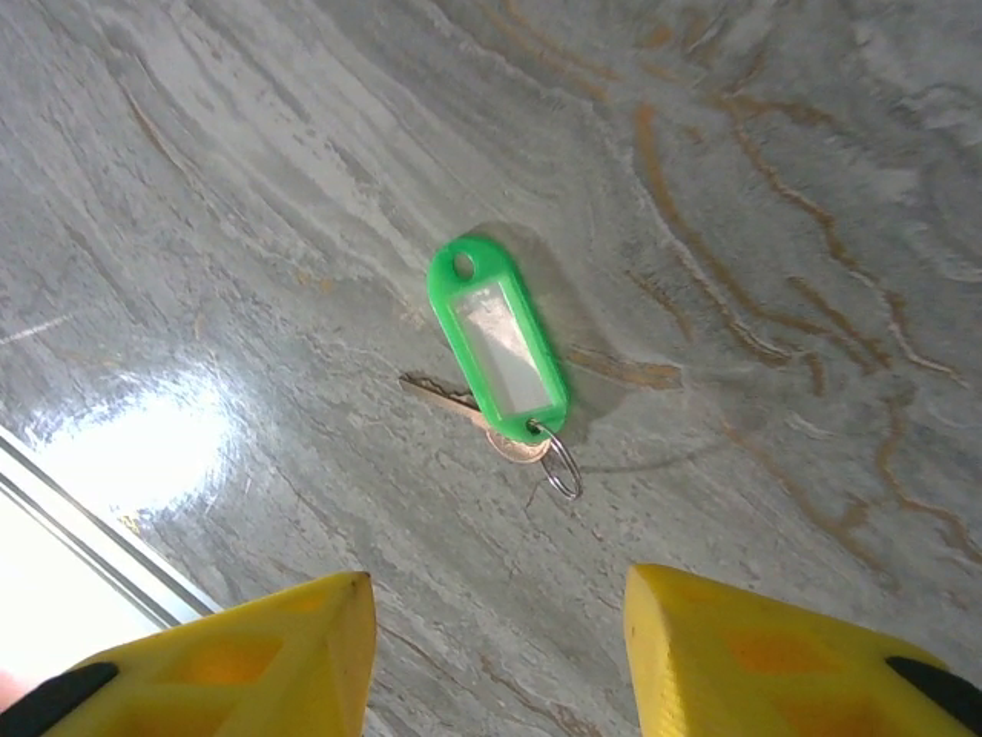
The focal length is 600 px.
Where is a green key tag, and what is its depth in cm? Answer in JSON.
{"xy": [479, 298], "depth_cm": 13.3}
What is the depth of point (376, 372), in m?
0.156
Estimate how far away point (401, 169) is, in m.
0.129
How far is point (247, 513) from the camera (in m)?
0.210
